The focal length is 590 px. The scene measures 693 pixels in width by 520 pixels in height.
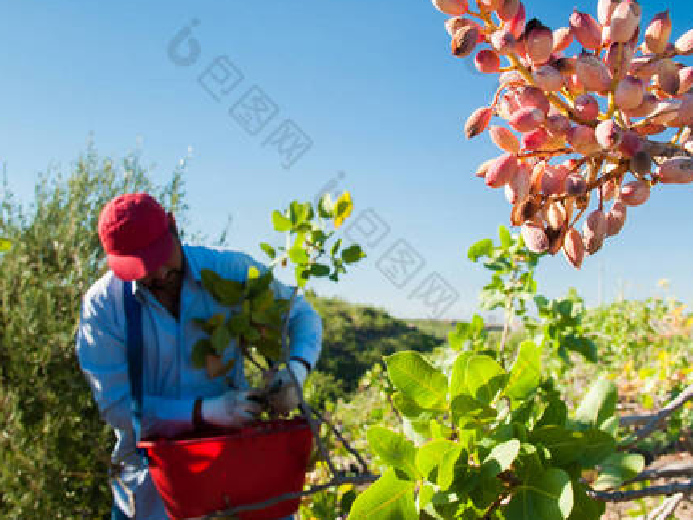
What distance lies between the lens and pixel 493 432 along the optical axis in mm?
723

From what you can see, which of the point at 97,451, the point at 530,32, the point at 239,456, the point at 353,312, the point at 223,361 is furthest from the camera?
the point at 353,312

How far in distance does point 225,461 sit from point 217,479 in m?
0.05

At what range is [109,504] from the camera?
392 centimetres

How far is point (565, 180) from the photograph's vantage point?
1.55ft

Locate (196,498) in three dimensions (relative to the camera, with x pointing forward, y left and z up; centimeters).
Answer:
(156, 38, -60)

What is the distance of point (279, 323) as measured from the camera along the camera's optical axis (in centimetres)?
192

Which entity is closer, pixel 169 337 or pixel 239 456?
pixel 239 456

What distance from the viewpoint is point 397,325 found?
10.3 meters

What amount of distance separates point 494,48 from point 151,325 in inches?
79.4

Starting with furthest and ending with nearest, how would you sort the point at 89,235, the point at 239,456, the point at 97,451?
the point at 89,235 > the point at 97,451 > the point at 239,456

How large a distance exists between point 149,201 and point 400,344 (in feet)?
21.2

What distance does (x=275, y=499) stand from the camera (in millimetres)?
971

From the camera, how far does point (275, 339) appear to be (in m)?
1.93

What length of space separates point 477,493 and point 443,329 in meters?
9.71

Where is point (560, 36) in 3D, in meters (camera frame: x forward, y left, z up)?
(0.50, -0.19, 0.20)

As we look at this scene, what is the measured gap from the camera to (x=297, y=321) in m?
2.28

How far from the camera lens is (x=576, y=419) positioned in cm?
82

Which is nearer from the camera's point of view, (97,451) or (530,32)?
(530,32)

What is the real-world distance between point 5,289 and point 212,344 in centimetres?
265

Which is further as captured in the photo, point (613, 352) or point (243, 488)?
point (613, 352)

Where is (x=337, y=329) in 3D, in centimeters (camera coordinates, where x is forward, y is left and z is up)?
(876, 12, -102)

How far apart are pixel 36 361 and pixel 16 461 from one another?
57cm
